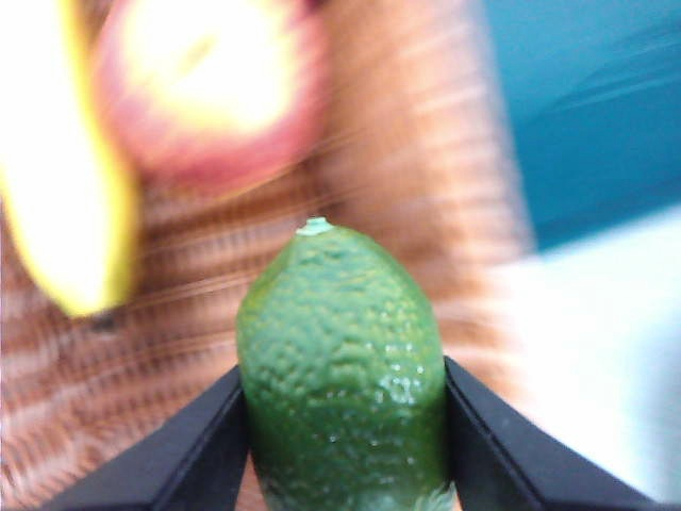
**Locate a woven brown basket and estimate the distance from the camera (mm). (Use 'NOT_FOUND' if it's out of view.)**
<426, 203>, 151 millimeters

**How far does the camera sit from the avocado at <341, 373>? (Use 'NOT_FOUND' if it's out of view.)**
About 87 millimeters from the camera.

